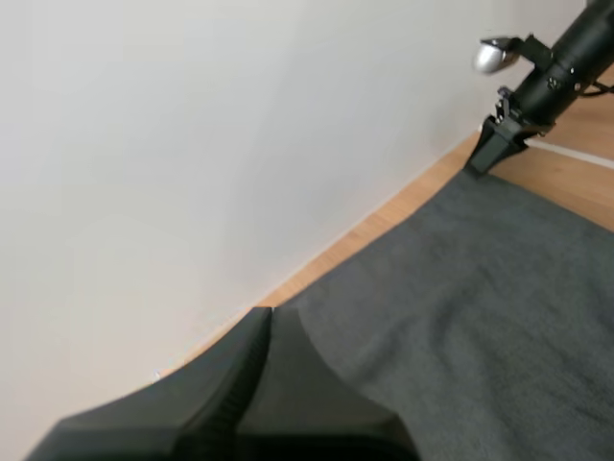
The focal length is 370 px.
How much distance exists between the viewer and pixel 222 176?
0.424 meters

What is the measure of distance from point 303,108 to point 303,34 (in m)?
0.078

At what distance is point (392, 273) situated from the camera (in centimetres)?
49.6

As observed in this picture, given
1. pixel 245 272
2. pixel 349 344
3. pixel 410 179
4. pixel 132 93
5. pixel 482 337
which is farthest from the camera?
pixel 410 179

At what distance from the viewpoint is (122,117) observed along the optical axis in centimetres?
35.1

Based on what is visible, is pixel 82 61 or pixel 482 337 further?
pixel 482 337

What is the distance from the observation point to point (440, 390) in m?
0.363

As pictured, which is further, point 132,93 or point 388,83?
point 388,83

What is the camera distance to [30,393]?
425 mm

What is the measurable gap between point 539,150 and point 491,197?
0.354ft

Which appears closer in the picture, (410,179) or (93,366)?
(93,366)

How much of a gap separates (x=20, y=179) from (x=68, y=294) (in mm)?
133

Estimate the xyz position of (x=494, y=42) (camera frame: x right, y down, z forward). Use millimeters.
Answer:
(172, -176, 351)

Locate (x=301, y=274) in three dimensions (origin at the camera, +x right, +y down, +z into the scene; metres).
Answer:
(-0.017, 0.067, 0.542)

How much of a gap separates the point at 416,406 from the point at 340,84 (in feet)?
1.187

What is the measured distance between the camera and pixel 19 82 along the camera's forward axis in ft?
0.997

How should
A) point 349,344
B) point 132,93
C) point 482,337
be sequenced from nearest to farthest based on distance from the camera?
point 132,93, point 482,337, point 349,344

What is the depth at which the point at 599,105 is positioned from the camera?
0.540 meters

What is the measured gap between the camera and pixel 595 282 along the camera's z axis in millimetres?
370

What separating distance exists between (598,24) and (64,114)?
1.592ft

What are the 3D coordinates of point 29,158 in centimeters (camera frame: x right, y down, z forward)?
(-25.4, -6.2, 33.0)

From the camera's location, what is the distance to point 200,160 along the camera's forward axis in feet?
1.330

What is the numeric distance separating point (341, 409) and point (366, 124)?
46.3 cm
